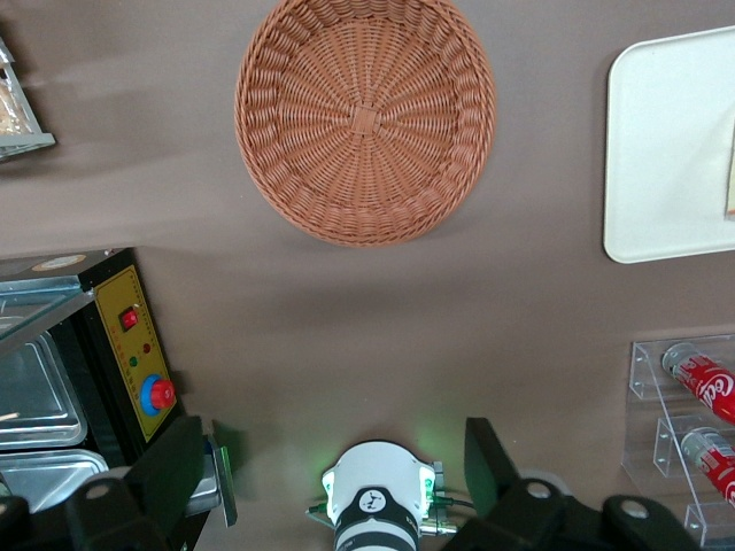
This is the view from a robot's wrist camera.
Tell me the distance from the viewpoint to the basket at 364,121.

53.9 cm.

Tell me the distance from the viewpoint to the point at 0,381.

59.8 cm.

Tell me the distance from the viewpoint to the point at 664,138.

54.1 cm.

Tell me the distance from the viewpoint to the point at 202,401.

71.7 cm.

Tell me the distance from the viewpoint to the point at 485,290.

62.7 cm.

